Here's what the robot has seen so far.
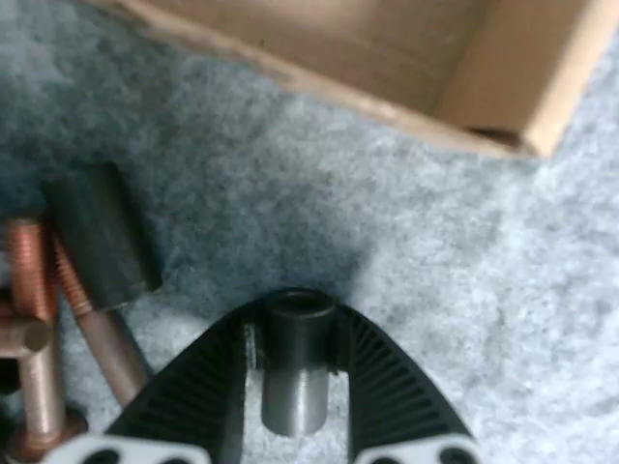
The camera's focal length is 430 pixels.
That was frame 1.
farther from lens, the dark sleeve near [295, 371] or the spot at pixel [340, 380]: the spot at pixel [340, 380]
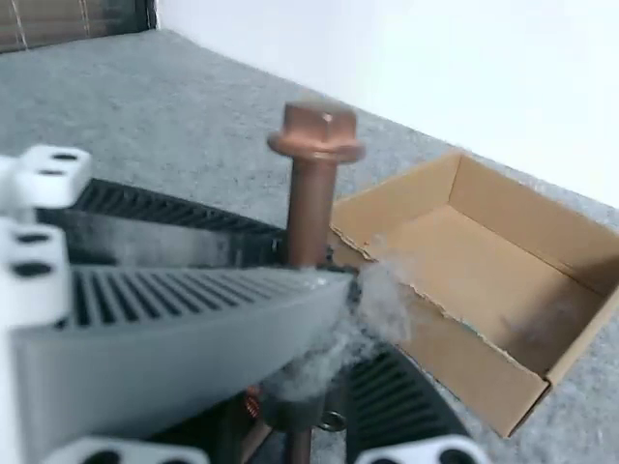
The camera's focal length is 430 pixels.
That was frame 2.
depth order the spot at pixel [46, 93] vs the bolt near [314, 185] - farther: the spot at pixel [46, 93]
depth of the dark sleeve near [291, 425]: 0.112 m
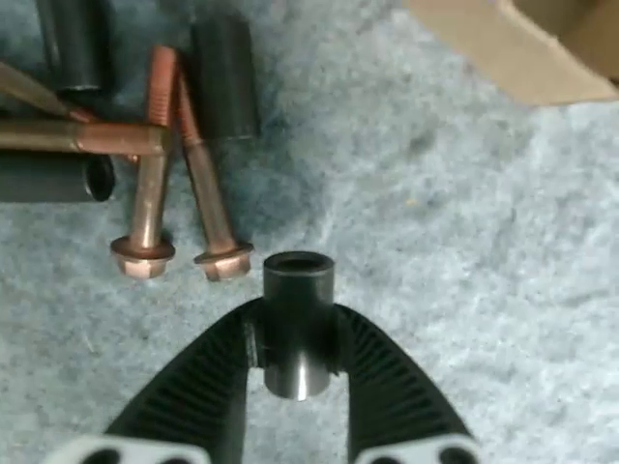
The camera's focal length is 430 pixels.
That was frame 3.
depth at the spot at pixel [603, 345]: 0.163 m
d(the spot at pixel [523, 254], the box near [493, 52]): 0.072 m
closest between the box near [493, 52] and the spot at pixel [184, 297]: the box near [493, 52]
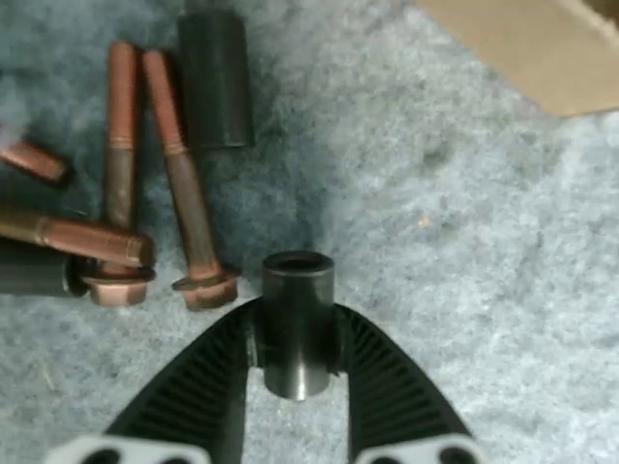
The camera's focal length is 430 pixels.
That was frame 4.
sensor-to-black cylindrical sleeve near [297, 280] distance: 0.105 m
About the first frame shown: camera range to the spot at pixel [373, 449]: 0.079 m
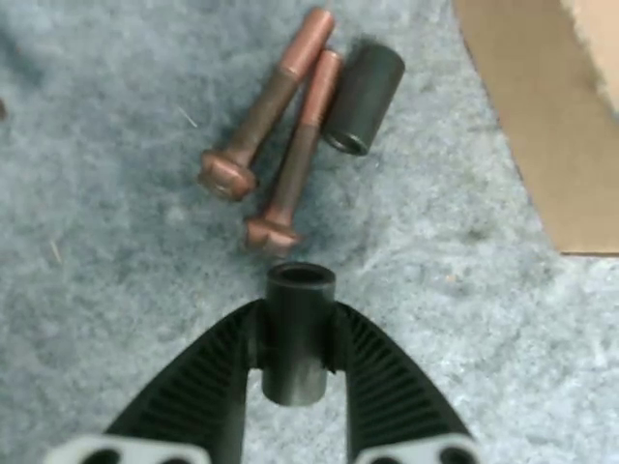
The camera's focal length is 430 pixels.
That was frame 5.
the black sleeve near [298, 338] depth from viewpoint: 0.113 m
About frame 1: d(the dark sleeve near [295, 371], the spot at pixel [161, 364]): 0.046 m
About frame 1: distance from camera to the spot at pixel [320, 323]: 0.105 m
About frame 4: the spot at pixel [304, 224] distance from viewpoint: 0.135 m
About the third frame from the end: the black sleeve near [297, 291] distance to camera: 0.108 m
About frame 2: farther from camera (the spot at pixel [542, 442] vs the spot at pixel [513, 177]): the spot at pixel [513, 177]
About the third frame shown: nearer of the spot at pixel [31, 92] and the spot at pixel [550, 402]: the spot at pixel [31, 92]
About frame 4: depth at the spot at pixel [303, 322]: 0.108 m
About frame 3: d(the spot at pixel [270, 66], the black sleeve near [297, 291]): 0.080 m
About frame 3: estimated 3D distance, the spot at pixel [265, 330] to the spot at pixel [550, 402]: 0.123 m
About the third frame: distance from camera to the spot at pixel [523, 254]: 0.156 m
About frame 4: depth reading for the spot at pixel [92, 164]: 0.135 m
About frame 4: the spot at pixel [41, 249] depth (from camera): 0.124 m
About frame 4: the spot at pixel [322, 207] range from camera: 0.134 m
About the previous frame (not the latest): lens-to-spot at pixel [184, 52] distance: 0.117 m
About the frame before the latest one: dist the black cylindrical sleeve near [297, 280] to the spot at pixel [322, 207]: 0.035 m
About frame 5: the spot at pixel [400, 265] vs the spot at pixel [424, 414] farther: the spot at pixel [400, 265]
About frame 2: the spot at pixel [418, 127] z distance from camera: 0.531 m
